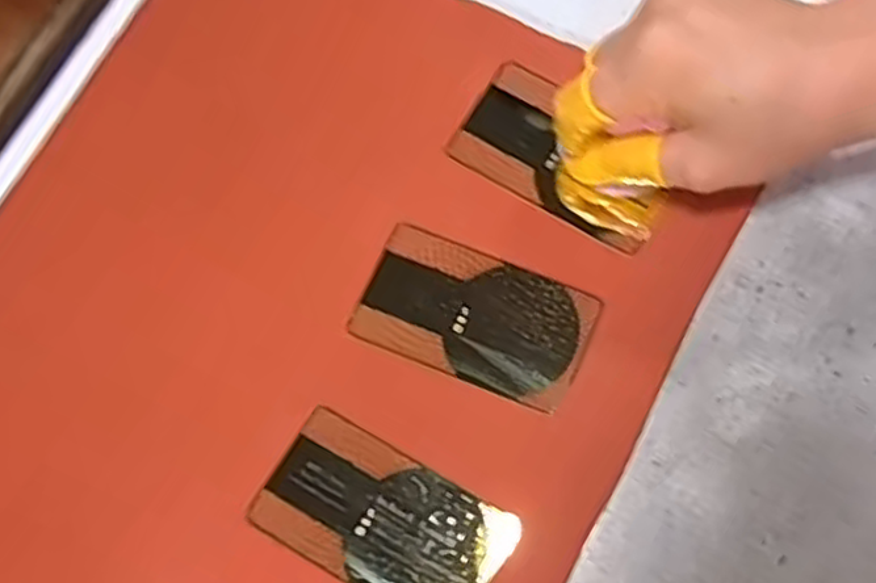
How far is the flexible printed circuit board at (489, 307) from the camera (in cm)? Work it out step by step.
Endpoints: (370, 274), (581, 360)
Real size ≈ 8.5 cm
Size in pixels = √((581 - 370)² + (360 - 274)²) = 228 px
Focal length ≈ 870 px
Depth = focal length × real size / size in pixels = 870 × 8.5 / 228 = 32.4 cm
